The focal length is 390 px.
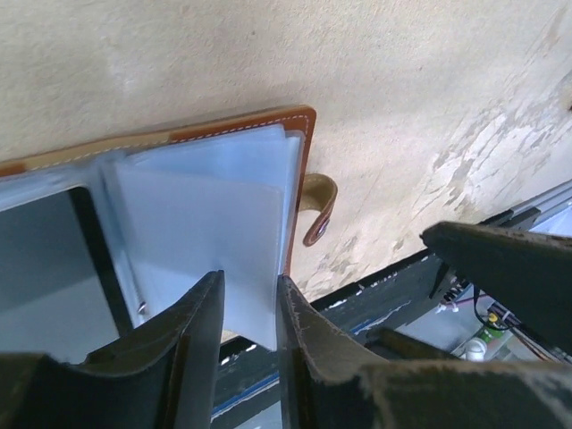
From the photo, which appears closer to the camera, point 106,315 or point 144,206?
point 144,206

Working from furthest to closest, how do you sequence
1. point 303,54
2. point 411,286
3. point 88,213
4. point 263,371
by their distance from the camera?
1. point 411,286
2. point 263,371
3. point 303,54
4. point 88,213

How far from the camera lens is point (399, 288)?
37.2 centimetres

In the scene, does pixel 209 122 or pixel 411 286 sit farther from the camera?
pixel 411 286

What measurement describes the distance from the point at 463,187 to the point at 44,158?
31.3 cm

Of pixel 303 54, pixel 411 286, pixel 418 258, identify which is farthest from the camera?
pixel 411 286

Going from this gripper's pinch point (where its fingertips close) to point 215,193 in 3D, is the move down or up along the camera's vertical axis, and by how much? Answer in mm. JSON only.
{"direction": "up", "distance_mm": 32}

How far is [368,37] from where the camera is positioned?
0.16 metres

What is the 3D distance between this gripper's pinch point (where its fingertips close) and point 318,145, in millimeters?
75

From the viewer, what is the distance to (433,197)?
0.31 meters

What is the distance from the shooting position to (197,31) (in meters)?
0.12

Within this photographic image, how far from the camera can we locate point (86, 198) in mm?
116

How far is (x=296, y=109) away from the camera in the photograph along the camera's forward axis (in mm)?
157

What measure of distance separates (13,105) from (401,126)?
184 millimetres

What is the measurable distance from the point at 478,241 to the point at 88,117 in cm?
13.2

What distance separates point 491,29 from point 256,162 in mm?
162

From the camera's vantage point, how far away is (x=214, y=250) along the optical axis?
13.7cm

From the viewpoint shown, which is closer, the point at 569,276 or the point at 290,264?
the point at 569,276

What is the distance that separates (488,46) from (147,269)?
0.22 meters

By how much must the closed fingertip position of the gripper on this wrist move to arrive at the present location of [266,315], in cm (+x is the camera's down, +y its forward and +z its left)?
(1.4, 0.3, -0.7)

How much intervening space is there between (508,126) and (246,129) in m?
0.26

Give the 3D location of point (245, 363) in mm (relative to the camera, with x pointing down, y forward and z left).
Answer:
(106, 271, 29)

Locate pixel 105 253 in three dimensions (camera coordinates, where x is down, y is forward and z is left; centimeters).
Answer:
(1.4, 13.2, 6.4)

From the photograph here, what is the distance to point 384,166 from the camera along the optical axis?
9.18 inches

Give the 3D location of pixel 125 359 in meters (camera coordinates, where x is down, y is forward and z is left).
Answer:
(0.026, 0.067, 0.029)

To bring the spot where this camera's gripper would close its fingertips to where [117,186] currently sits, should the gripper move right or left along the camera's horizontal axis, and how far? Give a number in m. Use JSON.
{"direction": "left", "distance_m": 0.041}

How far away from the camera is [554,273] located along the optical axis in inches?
4.91
